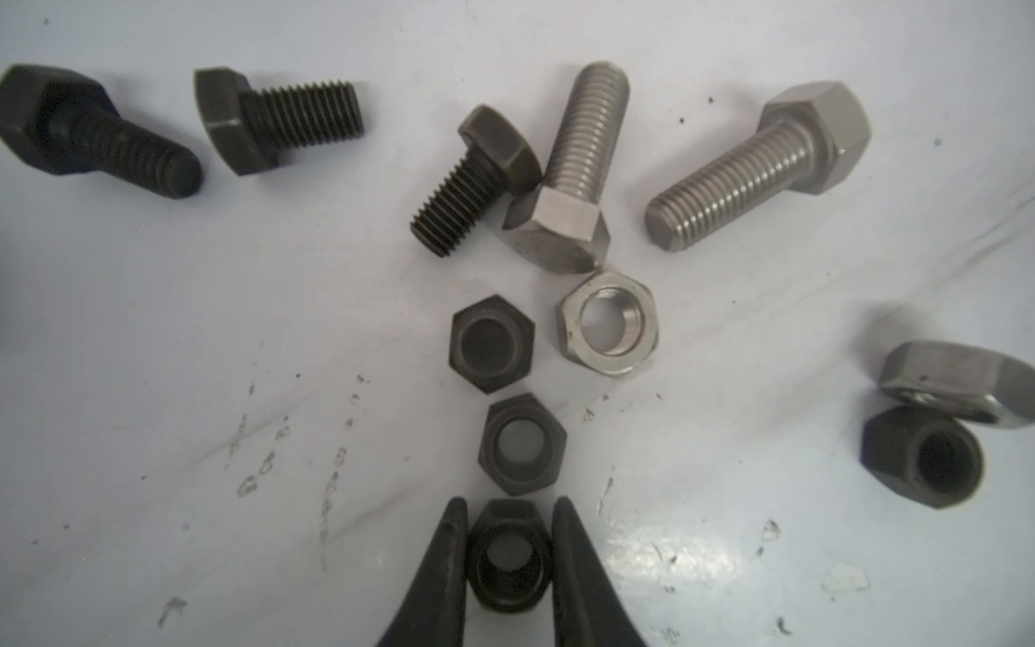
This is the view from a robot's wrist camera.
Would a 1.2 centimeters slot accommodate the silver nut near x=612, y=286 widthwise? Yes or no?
No

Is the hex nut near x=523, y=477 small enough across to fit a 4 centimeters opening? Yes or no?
Yes

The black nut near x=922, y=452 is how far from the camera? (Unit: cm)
9.3

